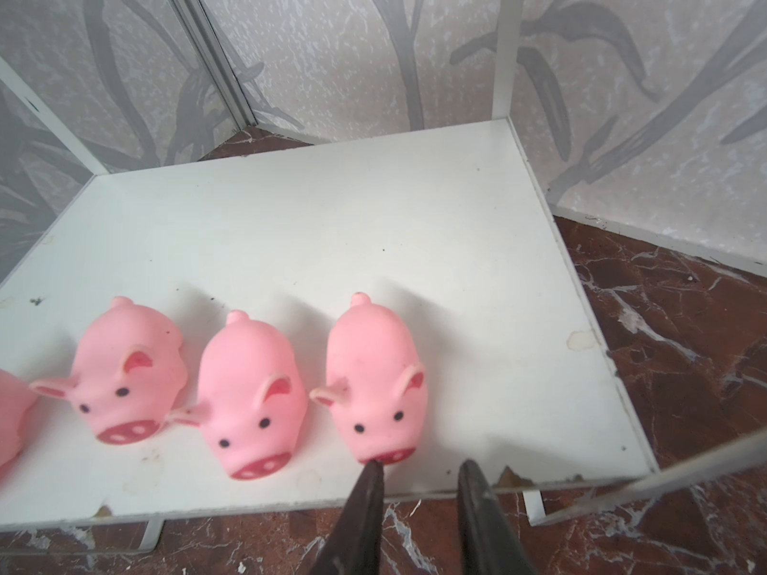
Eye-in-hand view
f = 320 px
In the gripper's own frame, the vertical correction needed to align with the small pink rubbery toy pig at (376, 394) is 2.3 cm up.
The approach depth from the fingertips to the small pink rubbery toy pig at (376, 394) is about 0.7 cm.
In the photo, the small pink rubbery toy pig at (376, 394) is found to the left of the gripper.
